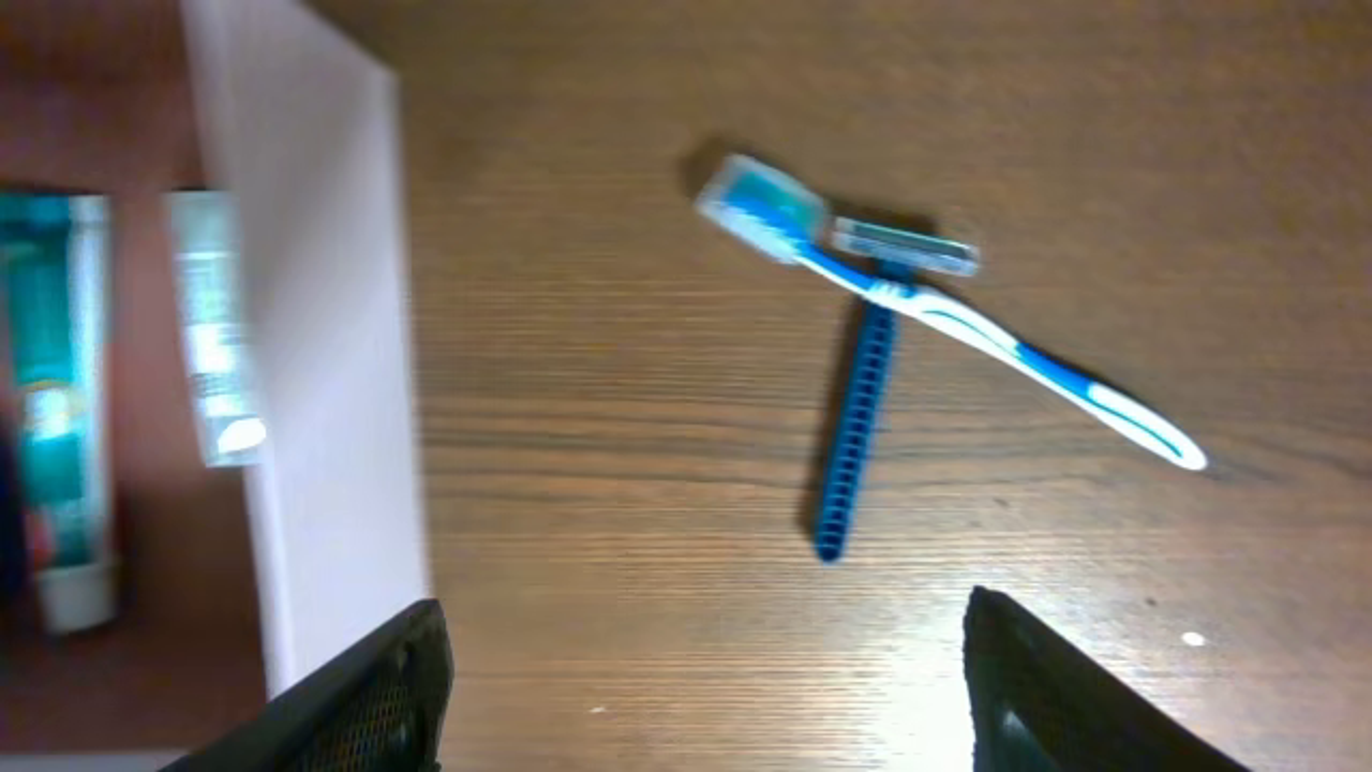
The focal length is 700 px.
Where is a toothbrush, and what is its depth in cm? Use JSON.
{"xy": [744, 213], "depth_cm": 22.4}
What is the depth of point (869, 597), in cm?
25.2
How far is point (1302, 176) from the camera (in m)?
0.232
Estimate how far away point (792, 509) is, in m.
0.248
